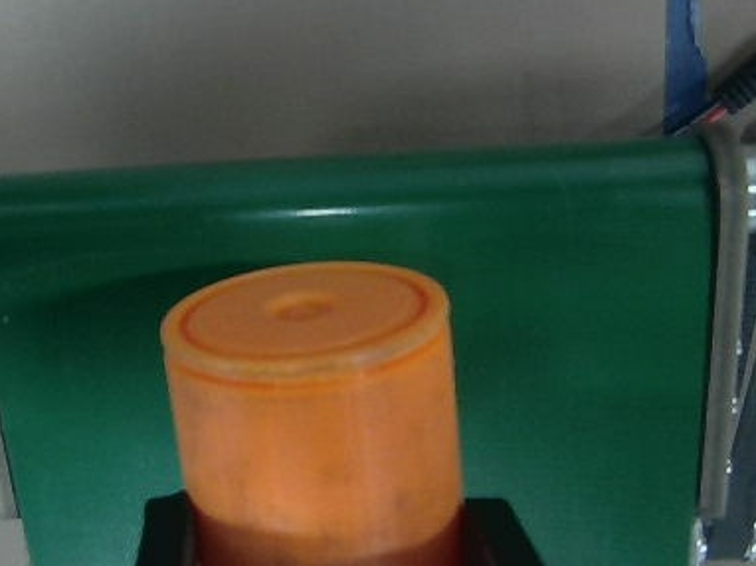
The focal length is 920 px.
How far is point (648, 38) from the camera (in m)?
0.233
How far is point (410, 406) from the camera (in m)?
0.129
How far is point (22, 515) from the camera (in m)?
0.211
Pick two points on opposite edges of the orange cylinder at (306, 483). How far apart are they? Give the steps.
Actual size ≈ 4.2 cm
Endpoints: (188, 492), (460, 472)
Size in the image = sqrt((460 - 188)^2 + (492 - 472)^2) = 273 px
